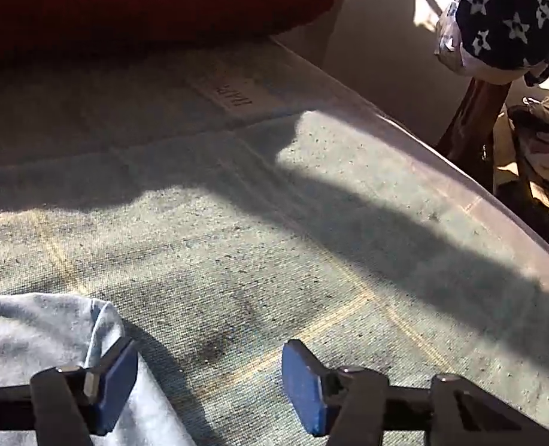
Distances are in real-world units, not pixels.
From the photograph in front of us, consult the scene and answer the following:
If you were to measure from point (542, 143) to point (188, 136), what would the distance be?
31.43 inches

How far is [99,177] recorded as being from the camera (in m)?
0.28

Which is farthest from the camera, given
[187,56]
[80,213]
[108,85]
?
[187,56]

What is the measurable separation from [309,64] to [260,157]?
0.955ft

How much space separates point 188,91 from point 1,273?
0.28m

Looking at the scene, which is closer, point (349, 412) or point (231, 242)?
point (349, 412)

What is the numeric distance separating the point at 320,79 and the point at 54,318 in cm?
47.1

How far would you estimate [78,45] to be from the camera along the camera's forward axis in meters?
0.39

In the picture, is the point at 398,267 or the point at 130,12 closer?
the point at 398,267

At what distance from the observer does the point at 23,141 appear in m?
0.28

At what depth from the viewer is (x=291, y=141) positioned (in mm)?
402

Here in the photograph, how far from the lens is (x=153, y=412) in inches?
6.33

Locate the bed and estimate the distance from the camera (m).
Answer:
(275, 228), 0.300 m

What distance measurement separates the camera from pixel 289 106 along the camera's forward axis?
46.0 centimetres

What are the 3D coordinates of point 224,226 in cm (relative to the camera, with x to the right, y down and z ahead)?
(-3.2, 0.2, 28.6)

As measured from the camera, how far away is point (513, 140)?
87.7cm

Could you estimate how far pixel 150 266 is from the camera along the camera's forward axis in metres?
0.24

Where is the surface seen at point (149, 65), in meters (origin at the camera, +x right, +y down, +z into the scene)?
(-0.127, -0.167, 0.436)
